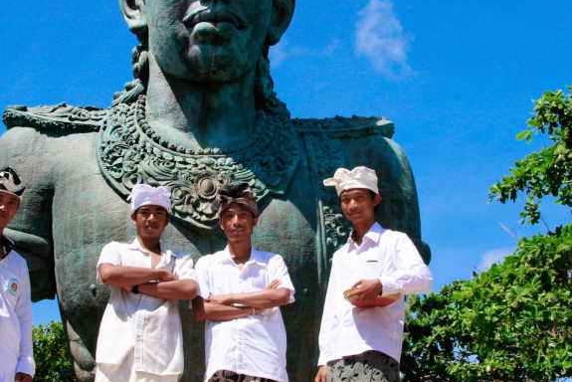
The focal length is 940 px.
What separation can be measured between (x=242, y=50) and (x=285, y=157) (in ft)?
2.50

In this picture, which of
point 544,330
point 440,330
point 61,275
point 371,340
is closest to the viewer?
point 371,340

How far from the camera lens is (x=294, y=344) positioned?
586 cm

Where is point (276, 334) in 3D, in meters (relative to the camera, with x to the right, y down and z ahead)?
(-0.05, 0.70, 4.58)

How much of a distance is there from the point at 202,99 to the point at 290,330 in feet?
5.50

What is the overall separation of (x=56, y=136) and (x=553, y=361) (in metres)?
13.5

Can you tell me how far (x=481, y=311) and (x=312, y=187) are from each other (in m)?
12.0

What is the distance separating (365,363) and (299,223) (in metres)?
1.71

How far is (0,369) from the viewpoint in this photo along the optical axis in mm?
4309

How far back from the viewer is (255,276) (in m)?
4.71

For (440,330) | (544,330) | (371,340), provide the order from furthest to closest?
1. (440,330)
2. (544,330)
3. (371,340)

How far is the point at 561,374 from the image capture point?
18917mm

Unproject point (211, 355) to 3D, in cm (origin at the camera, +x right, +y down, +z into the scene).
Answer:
(-36, 79, 452)

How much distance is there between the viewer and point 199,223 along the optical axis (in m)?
5.79

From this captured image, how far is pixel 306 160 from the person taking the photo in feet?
20.8

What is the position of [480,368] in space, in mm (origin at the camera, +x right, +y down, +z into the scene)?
(4452, 4056, 21487)

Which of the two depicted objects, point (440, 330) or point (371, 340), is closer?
point (371, 340)

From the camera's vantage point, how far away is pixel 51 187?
6.16m

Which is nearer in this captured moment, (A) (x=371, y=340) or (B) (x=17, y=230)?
(A) (x=371, y=340)

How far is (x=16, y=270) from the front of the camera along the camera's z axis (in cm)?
461

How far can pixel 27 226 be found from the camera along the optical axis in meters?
6.09

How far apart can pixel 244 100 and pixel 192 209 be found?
1010 millimetres
